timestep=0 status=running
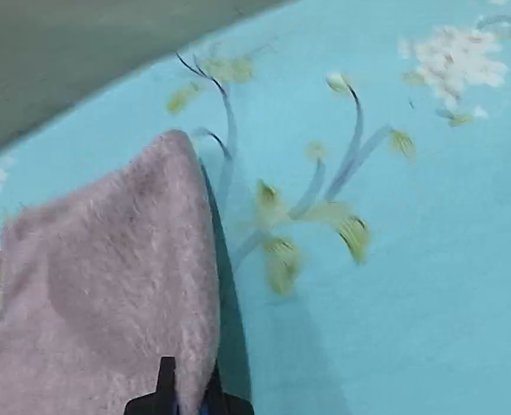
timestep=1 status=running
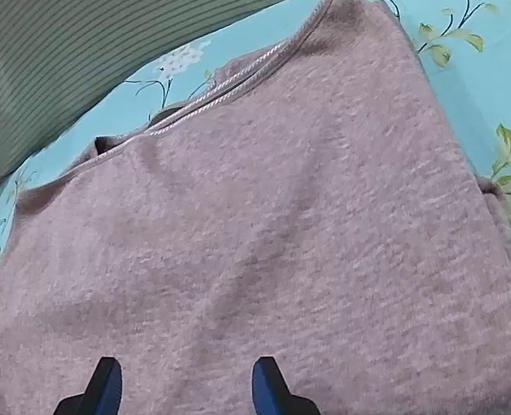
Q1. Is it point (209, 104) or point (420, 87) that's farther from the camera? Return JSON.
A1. {"result": "point (209, 104)"}

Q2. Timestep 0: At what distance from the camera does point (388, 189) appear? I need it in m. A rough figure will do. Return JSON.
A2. {"result_m": 0.16}

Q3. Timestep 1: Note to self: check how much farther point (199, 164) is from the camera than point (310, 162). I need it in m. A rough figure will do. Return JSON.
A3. {"result_m": 0.06}

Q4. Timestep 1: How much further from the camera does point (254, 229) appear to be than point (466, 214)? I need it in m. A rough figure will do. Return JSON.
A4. {"result_m": 0.07}

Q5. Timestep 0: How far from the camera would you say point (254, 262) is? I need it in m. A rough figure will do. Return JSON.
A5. {"result_m": 0.16}

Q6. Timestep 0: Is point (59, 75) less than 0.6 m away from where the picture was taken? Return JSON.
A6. {"result": true}

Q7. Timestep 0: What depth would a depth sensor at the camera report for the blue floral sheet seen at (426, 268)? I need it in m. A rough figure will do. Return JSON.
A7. {"result_m": 0.13}

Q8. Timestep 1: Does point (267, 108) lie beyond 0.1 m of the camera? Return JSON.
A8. {"result": true}

